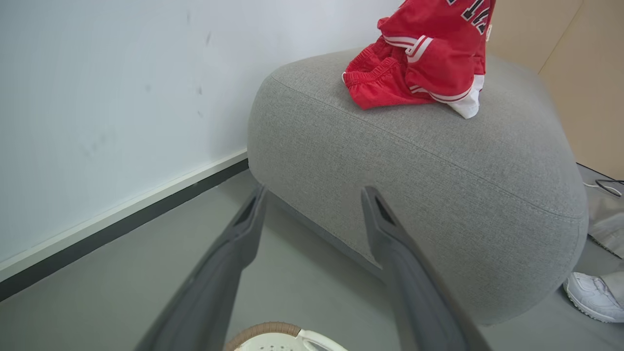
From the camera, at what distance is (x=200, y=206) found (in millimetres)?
560

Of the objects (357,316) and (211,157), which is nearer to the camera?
(357,316)

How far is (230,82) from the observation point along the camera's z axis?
0.50 meters

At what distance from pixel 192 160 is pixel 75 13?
301 millimetres

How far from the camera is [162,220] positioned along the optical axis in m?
0.52

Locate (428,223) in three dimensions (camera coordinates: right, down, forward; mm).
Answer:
(154, 51, 315)

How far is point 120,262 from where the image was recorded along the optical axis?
1.419 ft

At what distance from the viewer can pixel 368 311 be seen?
17.88 inches

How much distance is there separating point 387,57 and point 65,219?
58.6 cm

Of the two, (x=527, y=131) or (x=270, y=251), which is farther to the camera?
(x=270, y=251)

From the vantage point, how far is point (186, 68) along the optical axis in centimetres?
41.6

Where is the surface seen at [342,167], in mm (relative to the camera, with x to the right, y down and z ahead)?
(44, -28, 357)

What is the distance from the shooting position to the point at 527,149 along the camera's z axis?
11.92 inches

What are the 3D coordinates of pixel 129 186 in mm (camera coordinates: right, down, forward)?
(-351, 2, 436)

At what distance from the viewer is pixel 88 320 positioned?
0.35 m

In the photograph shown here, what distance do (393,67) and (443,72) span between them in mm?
71

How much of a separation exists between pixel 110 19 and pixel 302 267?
515mm

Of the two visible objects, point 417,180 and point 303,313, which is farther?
point 303,313

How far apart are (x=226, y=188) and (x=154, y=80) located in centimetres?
29.8

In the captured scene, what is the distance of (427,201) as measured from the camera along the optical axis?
30.9 centimetres

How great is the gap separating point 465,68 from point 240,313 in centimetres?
51.4

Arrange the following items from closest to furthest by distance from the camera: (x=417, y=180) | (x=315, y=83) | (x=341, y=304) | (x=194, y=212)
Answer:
1. (x=417, y=180)
2. (x=315, y=83)
3. (x=341, y=304)
4. (x=194, y=212)

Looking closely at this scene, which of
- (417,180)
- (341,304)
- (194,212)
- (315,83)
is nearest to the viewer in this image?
(417,180)
